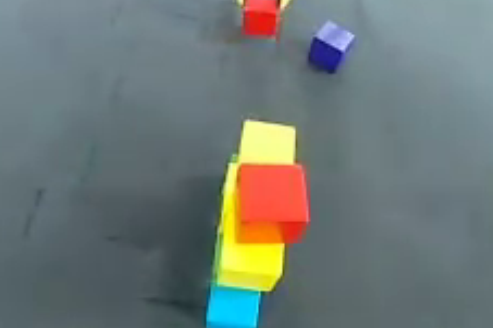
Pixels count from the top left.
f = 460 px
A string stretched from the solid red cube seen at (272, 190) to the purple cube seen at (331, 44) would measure 22.6 cm.
